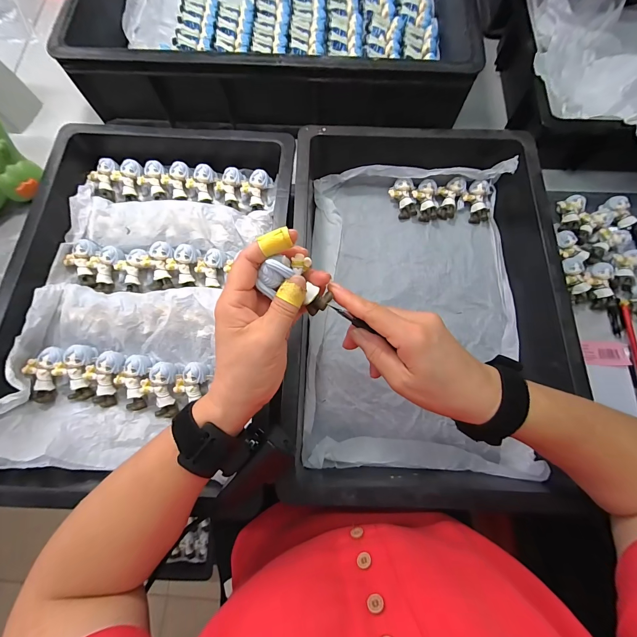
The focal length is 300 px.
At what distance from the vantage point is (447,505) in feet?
0.890

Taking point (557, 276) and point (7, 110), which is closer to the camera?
point (557, 276)

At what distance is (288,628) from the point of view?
0.203m

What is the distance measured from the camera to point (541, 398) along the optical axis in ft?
0.779

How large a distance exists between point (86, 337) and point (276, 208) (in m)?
0.281

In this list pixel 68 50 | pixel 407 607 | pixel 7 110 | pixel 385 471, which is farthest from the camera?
pixel 7 110

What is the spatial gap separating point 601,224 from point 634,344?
6.83 inches

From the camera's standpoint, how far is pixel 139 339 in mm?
370

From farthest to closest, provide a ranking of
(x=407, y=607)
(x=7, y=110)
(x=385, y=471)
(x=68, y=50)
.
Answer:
1. (x=7, y=110)
2. (x=68, y=50)
3. (x=385, y=471)
4. (x=407, y=607)

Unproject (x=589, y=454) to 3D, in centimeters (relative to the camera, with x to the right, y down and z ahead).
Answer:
(20.2, 10.2, 22.7)

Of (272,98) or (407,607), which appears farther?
(272,98)

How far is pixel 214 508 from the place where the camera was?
0.277 m

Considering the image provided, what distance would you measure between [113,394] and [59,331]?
0.351 ft

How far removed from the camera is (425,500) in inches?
10.85

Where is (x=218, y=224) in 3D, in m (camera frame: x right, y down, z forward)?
(-0.132, -0.125, 0.403)

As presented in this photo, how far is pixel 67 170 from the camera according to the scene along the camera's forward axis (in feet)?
1.323

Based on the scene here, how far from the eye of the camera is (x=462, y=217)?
1.519ft

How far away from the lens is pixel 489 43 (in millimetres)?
571

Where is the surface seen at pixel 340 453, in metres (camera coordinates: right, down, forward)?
(0.025, 0.153, 0.343)

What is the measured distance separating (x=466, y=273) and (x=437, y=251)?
0.169 ft

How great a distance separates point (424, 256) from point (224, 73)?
1.256 feet

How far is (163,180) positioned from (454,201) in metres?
0.421

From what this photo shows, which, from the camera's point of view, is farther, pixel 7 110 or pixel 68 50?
pixel 7 110
